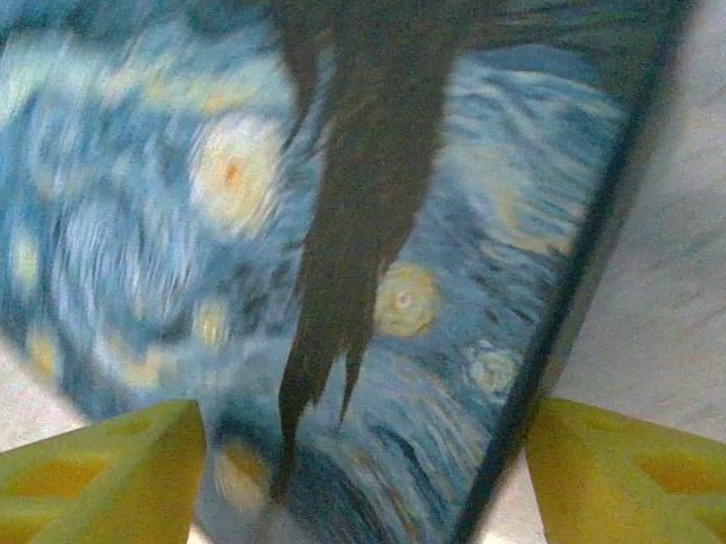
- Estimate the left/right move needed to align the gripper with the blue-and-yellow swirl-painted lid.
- Around 3.3 cm to the left.
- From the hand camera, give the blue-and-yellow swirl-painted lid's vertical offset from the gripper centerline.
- I'd say 3.7 cm up.
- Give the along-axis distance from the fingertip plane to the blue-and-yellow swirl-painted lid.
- Looks like 2.9 cm.
